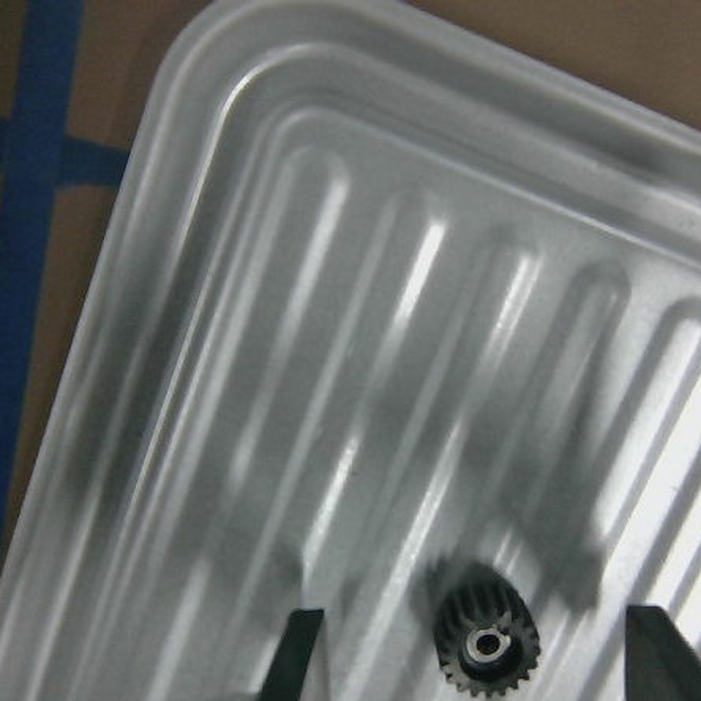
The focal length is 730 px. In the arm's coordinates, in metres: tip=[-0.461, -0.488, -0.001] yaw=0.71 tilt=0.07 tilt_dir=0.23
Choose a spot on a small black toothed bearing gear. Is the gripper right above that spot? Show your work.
Small black toothed bearing gear: pixel (485, 630)
Spot straight below the gripper: (474, 643)
Offset right in the image ~ 0.001 m
Offset up in the image ~ 0.006 m
Image right, in the arm's axes = (cos(yaw), sin(yaw)) = (cos(0.71), sin(0.71)) = (0.758, 0.652)
Image up, in the arm's axes = (-sin(yaw), cos(yaw)) = (-0.652, 0.758)
Move = offset right * image right + offset up * image up = 0.001 * (0.758, 0.652) + 0.006 * (-0.652, 0.758) = (-0.003, 0.005) m
Target = tip + move = (-0.461, -0.488) + (-0.003, 0.005) = (-0.464, -0.483) m
Distance to move = sqrt((-0.003)**2 + 0.005**2) = 0.006 m
Lined up (within 0.02 m)? 0.006 < 0.02, so yes
